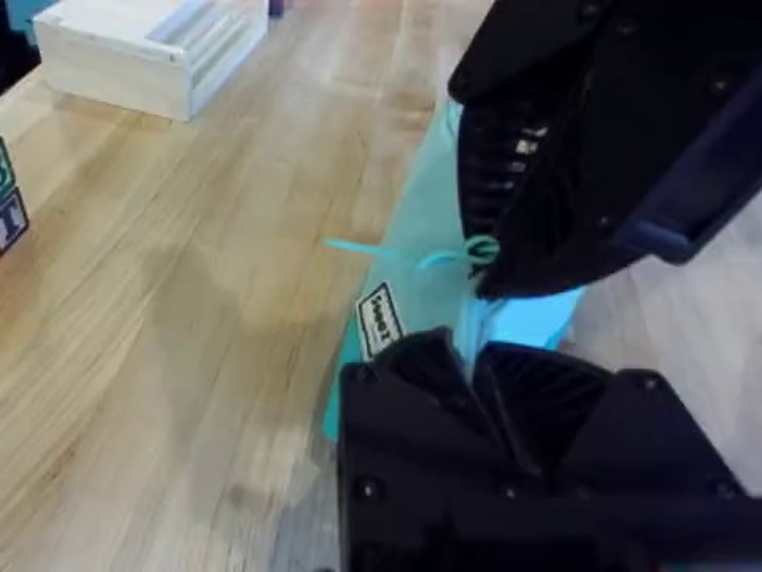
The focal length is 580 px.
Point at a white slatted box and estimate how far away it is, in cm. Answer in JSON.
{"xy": [153, 46], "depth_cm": 38.9}
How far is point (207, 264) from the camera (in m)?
0.329
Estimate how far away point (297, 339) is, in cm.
29.9
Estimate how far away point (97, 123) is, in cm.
41.1
